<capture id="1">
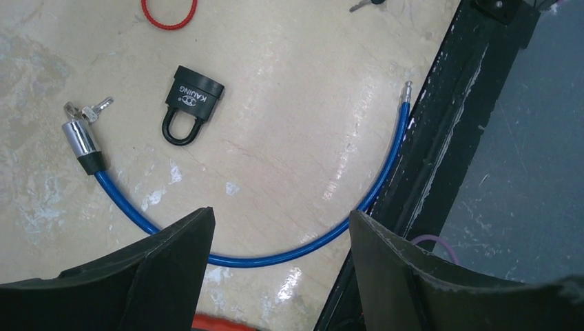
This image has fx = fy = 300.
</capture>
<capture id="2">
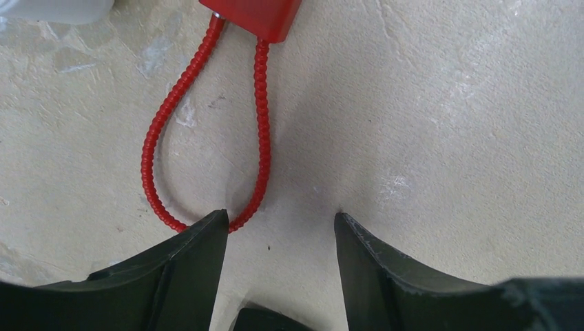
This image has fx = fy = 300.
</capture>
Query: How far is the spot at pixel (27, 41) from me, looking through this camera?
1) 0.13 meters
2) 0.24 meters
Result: 1)
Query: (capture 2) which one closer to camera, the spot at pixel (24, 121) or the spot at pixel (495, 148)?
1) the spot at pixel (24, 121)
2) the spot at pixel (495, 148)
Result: 2)
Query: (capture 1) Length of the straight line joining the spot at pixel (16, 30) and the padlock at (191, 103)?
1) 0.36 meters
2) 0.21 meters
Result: 2)
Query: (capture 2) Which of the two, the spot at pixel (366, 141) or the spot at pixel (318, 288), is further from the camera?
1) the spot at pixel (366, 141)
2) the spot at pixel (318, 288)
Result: 2)
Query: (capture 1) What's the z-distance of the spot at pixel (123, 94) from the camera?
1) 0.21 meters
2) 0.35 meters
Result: 2)
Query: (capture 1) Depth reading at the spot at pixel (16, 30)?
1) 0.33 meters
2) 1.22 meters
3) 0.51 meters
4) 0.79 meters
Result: 1)
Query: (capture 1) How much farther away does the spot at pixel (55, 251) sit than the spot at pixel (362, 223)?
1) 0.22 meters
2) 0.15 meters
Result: 1)
